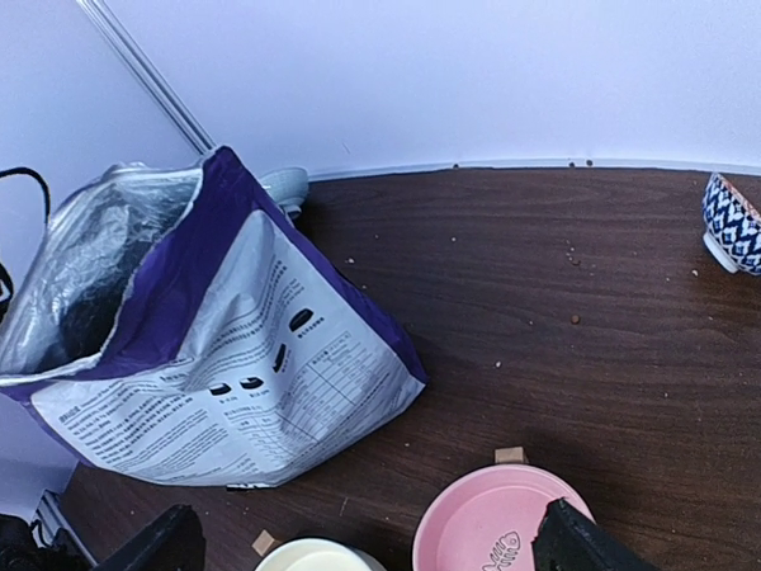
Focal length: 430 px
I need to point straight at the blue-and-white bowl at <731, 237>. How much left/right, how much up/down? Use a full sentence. Lining the jaws up with the blue-and-white bowl requires a translation of 0.316 m right and 0.028 m up.
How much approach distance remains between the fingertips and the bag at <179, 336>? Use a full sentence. The remaining forward travel before the fingers are even with the bag at <179, 336> is 0.113 m.
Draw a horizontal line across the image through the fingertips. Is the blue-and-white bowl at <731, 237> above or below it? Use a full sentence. The blue-and-white bowl at <731, 237> appears above the fingertips in the image.
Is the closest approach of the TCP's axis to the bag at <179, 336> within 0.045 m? No.
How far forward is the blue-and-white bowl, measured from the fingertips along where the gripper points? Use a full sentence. The forward distance from the fingertips along the gripper's axis to the blue-and-white bowl is 0.210 m.
